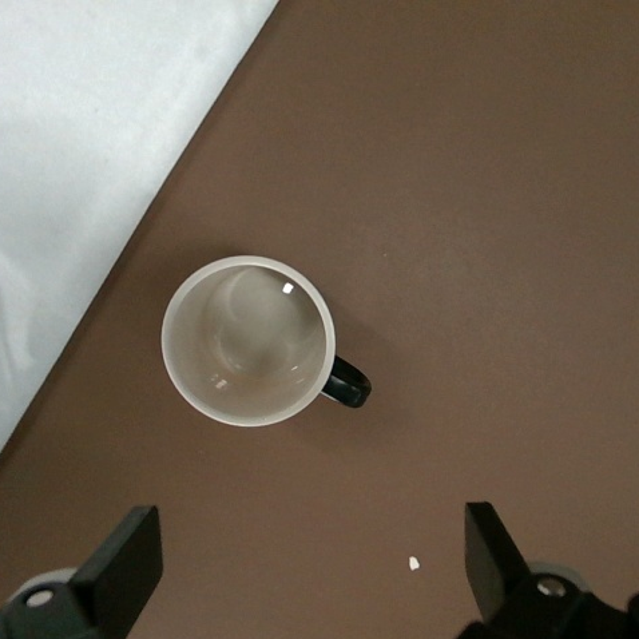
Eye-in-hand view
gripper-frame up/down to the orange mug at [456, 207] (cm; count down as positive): not in the image
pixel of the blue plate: not in this picture
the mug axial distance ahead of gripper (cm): 21
